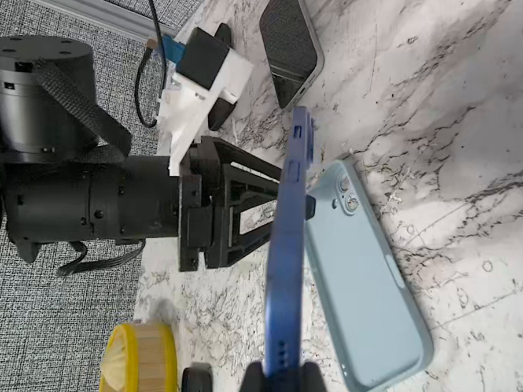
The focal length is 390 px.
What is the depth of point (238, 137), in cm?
49.7
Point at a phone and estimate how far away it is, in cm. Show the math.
Position in the image: (376, 325)
Endpoints: (318, 179), (396, 382)
Apparent size = √((396 - 318)² + (382 - 179)²) = 217 px
Actual size ≈ 15.5 cm
Distance from the camera = focal length · actual size / apparent size = 390 · 15.5 / 217 = 27.9 cm
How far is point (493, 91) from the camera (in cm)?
22.3
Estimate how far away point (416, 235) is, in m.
0.25
